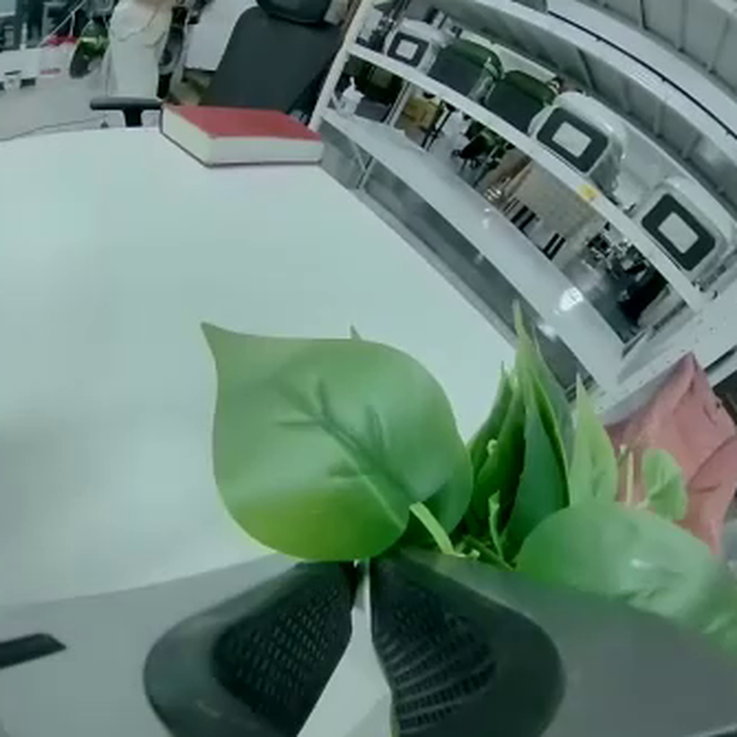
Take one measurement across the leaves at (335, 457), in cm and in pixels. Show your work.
Physical span: about 6.6 cm
Edges: (331, 558), (340, 339)
Span in pixels = sqrt((340 - 331)^2 + (558 - 339)^2) = 219 px
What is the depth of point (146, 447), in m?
0.202
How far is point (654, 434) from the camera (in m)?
1.014
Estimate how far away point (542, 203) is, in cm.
241.1
